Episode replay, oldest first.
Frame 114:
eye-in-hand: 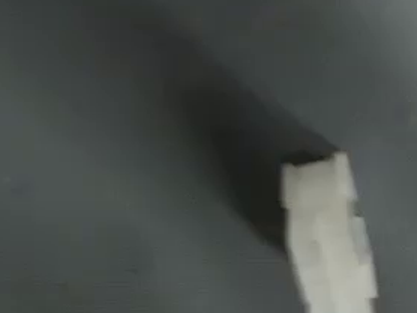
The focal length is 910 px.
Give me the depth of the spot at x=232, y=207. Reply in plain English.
Close to 174mm.
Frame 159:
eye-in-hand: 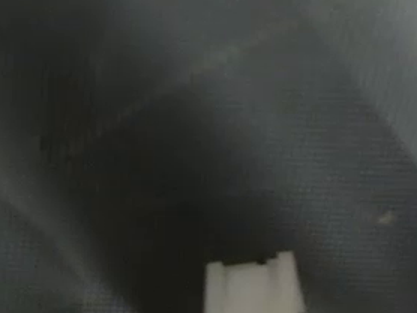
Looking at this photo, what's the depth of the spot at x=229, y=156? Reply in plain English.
114mm from the camera.
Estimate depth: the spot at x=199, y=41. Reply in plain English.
Somewhere near 106mm.
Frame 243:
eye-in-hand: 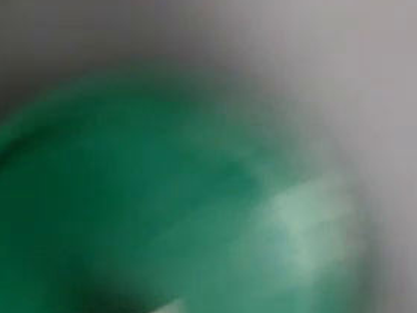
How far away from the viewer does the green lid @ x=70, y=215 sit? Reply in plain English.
About 173mm.
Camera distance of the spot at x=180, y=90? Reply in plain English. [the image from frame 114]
It's 164mm away.
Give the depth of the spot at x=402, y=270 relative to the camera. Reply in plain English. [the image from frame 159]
That's 122mm.
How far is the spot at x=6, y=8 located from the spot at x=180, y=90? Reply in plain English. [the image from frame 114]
Roughly 33mm.
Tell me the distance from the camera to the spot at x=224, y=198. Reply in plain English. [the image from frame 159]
About 117mm.
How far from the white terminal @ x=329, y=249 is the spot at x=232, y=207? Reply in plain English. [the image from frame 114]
I get 27mm.
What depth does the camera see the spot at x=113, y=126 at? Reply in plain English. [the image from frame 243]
Looks like 167mm.
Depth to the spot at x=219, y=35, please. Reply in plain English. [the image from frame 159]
Its depth is about 106mm.
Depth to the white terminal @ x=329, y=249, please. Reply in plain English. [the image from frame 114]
The camera is 153mm from the white terminal @ x=329, y=249.
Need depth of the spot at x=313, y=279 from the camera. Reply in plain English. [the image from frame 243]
That's 180mm.
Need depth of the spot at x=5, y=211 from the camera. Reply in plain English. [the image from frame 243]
The camera is 172mm from the spot at x=5, y=211.
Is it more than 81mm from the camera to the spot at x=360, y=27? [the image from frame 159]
Yes.
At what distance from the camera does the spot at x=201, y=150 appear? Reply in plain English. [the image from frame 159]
Somewhere near 114mm.
